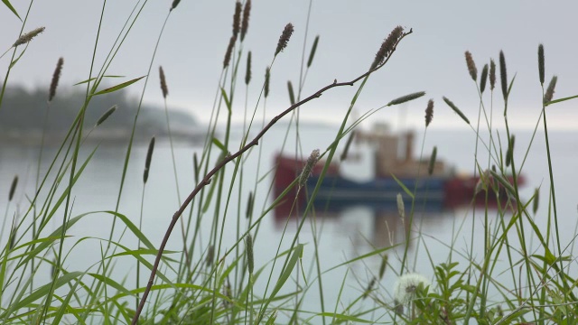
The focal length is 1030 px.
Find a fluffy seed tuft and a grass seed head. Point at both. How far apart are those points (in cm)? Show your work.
Fluffy seed tuft: at (55, 78), depth ≈ 160.2 cm
Grass seed head: at (503, 74), depth ≈ 149.3 cm
Gap in the image plane ≈ 67.1 cm
Depth gap = 160.2 − 149.3 = 10.9 cm
Total distance = √(gap in the image plane² + depth gap²) = √(67.1² + 10.9²) = 68.0 cm
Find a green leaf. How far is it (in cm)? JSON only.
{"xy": [118, 87], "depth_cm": 126.5}
